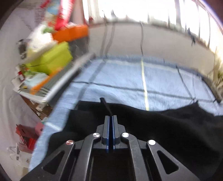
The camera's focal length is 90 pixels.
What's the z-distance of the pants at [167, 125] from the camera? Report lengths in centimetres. approximately 11.3 centimetres
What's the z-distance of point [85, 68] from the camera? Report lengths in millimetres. approximately 327 millimetres
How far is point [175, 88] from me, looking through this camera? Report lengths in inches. approximately 8.2 inches
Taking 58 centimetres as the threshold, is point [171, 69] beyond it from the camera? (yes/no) no
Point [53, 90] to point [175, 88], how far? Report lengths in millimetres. approximately 423 millimetres
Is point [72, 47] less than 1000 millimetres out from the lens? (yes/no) yes
